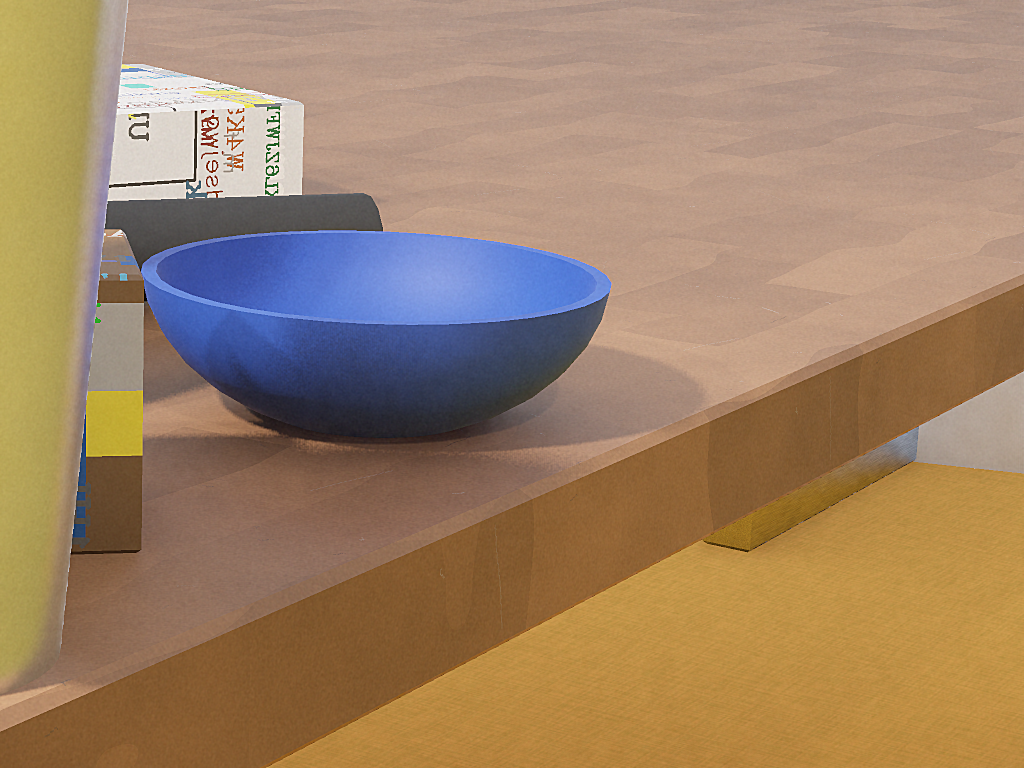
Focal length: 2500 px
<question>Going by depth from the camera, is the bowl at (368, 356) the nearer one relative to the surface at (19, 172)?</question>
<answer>no</answer>
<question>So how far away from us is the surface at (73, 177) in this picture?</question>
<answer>34.3 cm</answer>
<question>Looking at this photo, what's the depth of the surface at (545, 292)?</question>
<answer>54.4 cm</answer>
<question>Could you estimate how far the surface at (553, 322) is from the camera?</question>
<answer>48.8 cm</answer>
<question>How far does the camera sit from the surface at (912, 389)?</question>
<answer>64.1 cm</answer>
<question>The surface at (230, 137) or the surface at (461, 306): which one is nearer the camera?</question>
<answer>the surface at (461, 306)</answer>
